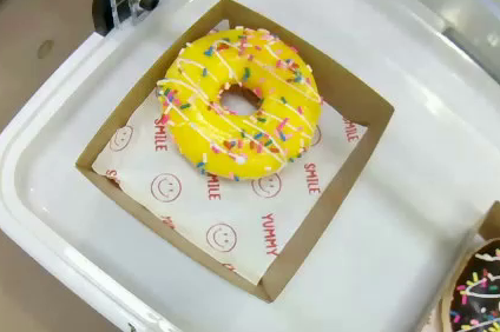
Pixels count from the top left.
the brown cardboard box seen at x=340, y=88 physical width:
136 millimeters.
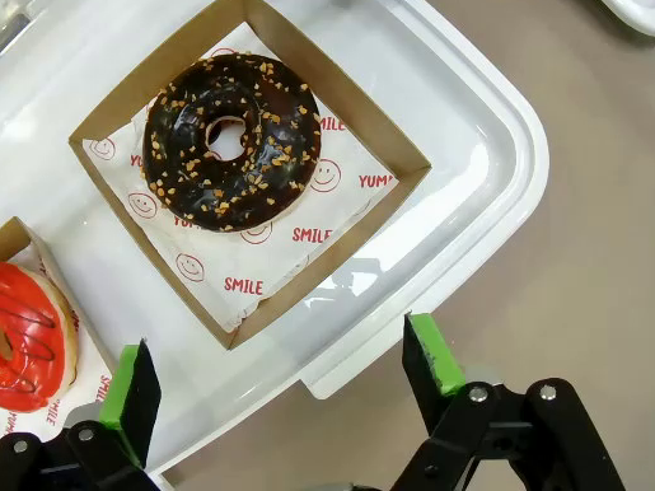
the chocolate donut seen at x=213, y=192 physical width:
88 millimeters.
